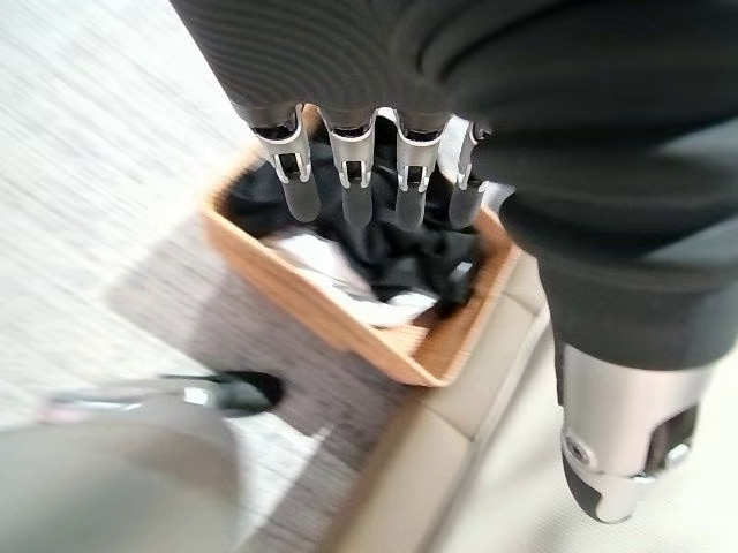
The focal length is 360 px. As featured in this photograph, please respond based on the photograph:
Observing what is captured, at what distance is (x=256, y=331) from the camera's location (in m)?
0.59

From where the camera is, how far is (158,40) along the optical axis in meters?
0.63

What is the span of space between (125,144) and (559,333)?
2.335ft

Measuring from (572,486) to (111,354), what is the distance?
1.965 feet

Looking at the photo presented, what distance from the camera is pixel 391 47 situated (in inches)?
2.48

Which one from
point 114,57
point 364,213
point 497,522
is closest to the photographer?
point 364,213

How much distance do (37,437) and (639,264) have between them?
12.11 inches

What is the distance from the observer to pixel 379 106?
8.4 cm

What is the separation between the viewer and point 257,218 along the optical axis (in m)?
0.44

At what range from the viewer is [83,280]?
520 mm

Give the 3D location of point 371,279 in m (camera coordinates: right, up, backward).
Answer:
(-0.006, 0.023, -0.467)

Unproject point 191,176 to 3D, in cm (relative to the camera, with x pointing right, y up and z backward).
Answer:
(-30.7, 20.0, -60.4)

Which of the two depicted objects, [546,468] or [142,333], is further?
[142,333]

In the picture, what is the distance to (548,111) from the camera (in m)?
0.05

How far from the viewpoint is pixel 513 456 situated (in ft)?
1.33

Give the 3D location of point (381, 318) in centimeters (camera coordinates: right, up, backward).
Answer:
(0.6, -3.1, -52.0)

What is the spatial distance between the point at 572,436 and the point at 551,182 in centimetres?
5.9

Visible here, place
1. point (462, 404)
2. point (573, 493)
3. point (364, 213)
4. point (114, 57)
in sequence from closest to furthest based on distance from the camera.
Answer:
point (573, 493), point (364, 213), point (462, 404), point (114, 57)

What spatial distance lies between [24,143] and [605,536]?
86.5 centimetres

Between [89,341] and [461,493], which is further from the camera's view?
[89,341]

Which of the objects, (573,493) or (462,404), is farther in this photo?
(462,404)

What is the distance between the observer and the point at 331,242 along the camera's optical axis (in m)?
0.46

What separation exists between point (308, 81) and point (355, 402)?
0.60 metres
